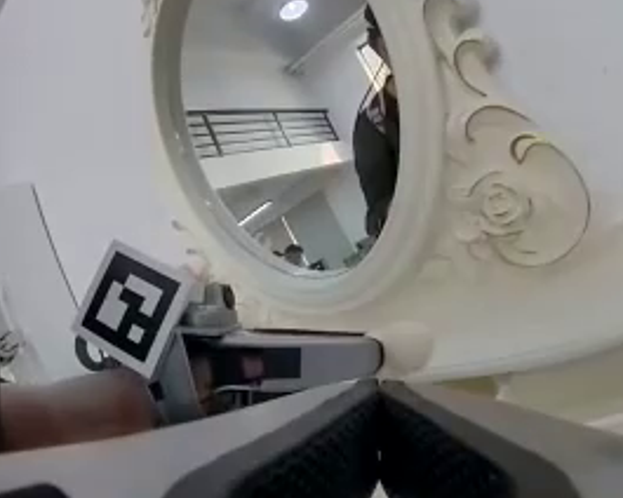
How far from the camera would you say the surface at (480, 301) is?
38.1 cm
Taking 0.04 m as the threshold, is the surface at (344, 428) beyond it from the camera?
Yes
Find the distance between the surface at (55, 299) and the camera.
152.6 cm
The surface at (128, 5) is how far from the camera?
65.0 cm
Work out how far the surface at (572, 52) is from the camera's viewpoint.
26.9 cm
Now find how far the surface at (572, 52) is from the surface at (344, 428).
39.8 cm
